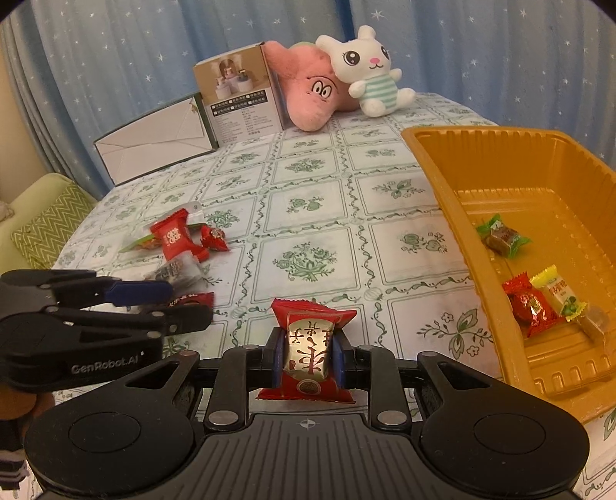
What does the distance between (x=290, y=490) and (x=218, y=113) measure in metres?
0.566

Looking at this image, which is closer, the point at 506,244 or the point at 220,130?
the point at 506,244

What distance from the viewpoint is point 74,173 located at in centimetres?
101.3

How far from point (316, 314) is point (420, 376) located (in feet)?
0.219

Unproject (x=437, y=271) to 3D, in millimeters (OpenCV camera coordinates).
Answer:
(96, 4, 196)

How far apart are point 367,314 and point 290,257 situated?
8.6 centimetres

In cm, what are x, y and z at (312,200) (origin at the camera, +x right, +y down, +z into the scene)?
(0.7, -6.9, 29.7)

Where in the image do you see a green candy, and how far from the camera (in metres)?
(503, 235), 0.185 metres

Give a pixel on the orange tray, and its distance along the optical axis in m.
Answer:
[435, 169], 0.180 m

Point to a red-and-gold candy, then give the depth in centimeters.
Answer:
(308, 346), 12.3 centimeters

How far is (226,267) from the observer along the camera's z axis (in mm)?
252

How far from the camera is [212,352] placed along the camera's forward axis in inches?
7.48

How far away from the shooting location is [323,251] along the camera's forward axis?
0.239 m

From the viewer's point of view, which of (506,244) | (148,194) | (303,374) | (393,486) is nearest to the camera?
(393,486)

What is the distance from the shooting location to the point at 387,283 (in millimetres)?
200

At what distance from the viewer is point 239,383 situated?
0.072 m

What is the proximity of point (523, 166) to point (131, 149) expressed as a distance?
658 millimetres

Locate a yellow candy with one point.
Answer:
(562, 294)

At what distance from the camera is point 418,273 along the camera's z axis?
199mm

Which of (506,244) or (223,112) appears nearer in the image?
(506,244)

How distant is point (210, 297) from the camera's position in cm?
22.0

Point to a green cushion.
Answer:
[42,223]

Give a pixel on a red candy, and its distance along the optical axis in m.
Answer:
(531, 308), 0.135 m
